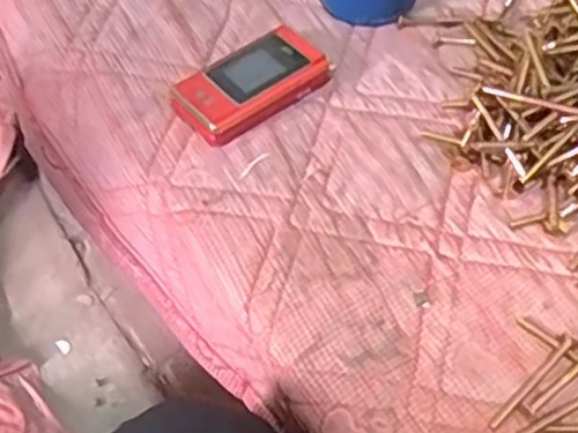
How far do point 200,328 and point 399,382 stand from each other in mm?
153

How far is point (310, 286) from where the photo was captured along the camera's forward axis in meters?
0.441

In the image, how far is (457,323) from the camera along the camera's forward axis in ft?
1.387

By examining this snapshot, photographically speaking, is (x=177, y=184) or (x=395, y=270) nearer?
(x=395, y=270)

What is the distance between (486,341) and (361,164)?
0.144 meters

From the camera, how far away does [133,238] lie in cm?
52.5

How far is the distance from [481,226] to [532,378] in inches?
4.17

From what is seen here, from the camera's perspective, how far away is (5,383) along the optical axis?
0.926 meters

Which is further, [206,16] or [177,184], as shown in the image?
[206,16]

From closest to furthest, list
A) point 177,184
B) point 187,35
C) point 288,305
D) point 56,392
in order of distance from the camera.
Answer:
point 288,305
point 177,184
point 187,35
point 56,392

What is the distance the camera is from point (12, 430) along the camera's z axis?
0.881m

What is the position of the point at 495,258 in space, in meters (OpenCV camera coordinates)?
(0.123, 0.025, 0.450)

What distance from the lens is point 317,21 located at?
1.948ft

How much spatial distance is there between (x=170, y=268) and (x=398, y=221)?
152 mm

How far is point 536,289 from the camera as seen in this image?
0.433 metres

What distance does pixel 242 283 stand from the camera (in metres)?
0.446

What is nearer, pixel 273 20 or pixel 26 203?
pixel 273 20

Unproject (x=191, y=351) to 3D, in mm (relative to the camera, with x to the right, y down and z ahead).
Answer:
(-65, 91, 512)

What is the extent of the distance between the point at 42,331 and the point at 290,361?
25.17 inches

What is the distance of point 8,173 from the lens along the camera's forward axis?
3.639 feet

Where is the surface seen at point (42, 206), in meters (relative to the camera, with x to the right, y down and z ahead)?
(-0.344, -0.013, 1.100)

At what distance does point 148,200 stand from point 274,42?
0.144m

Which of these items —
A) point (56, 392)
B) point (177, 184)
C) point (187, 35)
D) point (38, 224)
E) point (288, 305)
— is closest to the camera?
point (288, 305)
